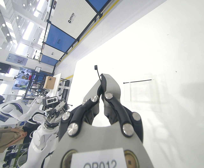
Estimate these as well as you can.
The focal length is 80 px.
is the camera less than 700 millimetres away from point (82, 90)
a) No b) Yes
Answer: b)
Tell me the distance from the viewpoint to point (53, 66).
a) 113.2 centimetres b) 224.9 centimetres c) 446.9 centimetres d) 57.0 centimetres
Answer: c)
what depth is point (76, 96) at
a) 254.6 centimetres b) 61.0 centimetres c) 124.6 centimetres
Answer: b)
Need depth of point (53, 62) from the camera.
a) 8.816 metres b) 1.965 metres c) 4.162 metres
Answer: c)
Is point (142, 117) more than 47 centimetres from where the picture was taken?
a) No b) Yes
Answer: a)
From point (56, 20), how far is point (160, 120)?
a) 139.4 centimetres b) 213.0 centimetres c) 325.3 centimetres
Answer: c)
